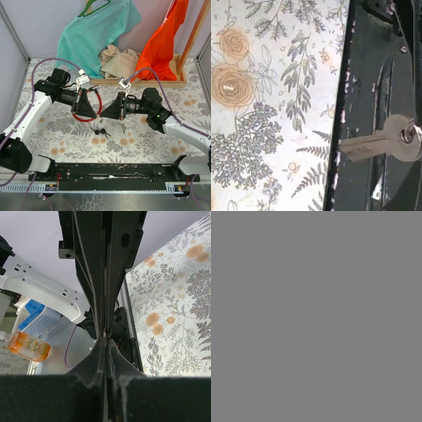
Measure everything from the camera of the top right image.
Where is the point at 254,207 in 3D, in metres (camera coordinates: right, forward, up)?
(-0.050, 0.388, -0.088)

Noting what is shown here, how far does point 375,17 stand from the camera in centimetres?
52.9

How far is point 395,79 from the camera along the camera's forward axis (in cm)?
51.9

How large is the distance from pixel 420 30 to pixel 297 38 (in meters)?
0.339

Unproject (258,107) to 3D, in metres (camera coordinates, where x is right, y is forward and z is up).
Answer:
(-0.050, 0.416, -0.002)

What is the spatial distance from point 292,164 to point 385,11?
23.3cm

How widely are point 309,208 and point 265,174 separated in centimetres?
5.3

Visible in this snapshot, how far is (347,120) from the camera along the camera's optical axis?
1.523 feet

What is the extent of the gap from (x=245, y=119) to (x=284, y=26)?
111 mm

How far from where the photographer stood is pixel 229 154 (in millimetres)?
391

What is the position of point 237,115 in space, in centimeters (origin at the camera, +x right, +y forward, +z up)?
(-6.5, 40.4, -0.9)

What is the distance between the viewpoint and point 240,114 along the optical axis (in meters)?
0.405

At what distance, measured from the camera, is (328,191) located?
429 mm

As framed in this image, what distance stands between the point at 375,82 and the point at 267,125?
14.8 cm

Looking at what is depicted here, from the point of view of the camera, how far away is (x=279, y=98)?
43.1 centimetres

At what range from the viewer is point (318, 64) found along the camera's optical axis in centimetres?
46.5

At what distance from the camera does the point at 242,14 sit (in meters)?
0.436
